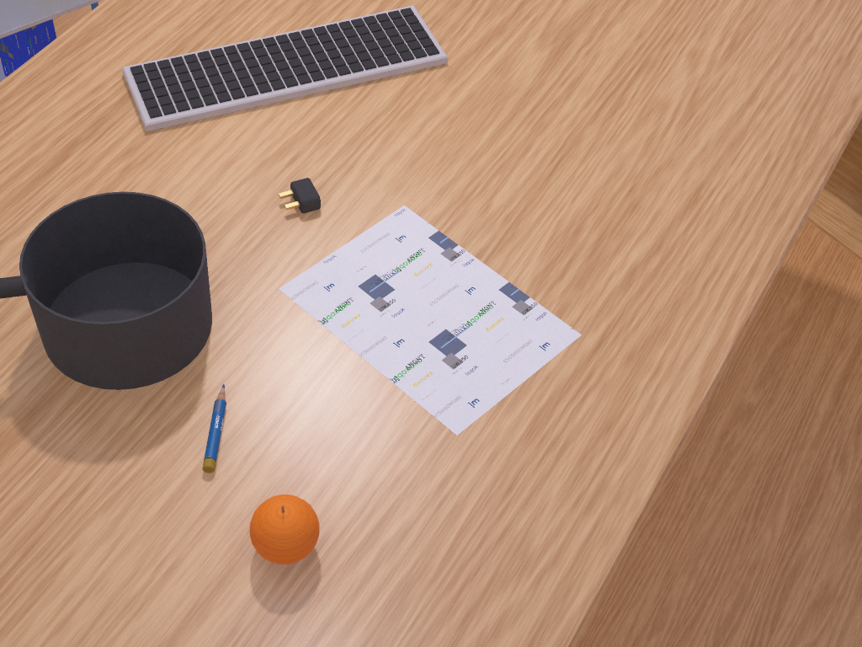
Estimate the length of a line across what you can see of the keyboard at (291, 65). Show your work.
Actual size: about 43.1 cm
Edges: (133, 99), (432, 35)
Size in the image = sqrt((432 - 133)^2 + (99 - 35)^2) = 306 px
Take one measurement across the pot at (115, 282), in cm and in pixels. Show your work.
Actual size: about 22.8 cm
Edges: (57, 210), (184, 366)
Size in the image = sqrt((184 - 57)^2 + (366 - 210)^2) = 201 px
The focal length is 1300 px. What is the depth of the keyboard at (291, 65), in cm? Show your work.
Depth = focal length * actual size / size in the image = 1300 * 43.1 / 306 = 183.1 cm
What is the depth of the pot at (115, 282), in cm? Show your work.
Depth = focal length * actual size / size in the image = 1300 * 22.8 / 201 = 147.5 cm
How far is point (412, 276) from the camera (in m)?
1.571
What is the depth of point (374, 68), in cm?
180.8
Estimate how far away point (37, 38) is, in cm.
233.5
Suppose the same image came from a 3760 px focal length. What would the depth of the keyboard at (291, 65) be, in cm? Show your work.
Depth = focal length * actual size / size in the image = 3760 * 43.1 / 306 = 529.6 cm
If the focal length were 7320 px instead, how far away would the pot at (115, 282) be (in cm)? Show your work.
Depth = focal length * actual size / size in the image = 7320 * 22.8 / 201 = 830.3 cm
